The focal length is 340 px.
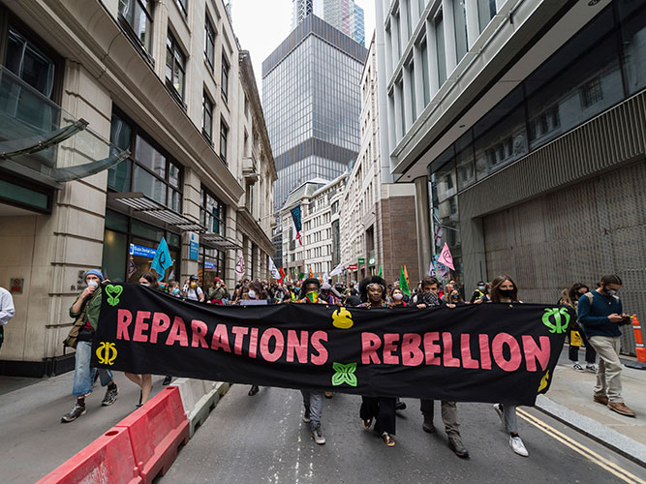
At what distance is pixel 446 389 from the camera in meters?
4.12

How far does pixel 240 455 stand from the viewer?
393 cm

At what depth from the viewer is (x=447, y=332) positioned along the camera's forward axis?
14.0ft

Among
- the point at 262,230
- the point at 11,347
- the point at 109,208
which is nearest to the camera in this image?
the point at 11,347

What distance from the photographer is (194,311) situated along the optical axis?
444 centimetres

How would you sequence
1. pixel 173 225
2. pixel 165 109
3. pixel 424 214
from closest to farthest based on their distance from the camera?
pixel 165 109 < pixel 173 225 < pixel 424 214

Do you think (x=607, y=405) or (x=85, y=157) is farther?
(x=85, y=157)

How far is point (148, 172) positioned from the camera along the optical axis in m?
11.3

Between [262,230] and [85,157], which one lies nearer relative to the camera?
[85,157]

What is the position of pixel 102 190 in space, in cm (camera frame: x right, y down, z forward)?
(-554, -130, 839)

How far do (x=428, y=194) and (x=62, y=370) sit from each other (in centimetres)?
2135

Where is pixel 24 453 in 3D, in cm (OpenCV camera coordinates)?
(-338, 239, 376)

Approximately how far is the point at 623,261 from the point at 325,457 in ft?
32.2

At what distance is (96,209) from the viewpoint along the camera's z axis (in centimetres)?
813

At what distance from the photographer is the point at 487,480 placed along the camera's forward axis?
353 centimetres

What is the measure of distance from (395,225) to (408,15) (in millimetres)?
15802

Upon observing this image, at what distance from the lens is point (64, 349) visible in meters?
7.06

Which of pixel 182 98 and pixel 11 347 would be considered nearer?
pixel 11 347

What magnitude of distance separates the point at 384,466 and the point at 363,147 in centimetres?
4017

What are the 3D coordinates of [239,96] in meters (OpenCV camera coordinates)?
(-6.09, -10.60, 24.76)

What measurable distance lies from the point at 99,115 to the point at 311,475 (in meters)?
9.05

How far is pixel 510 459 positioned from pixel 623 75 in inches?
414

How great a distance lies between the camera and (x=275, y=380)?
424 cm
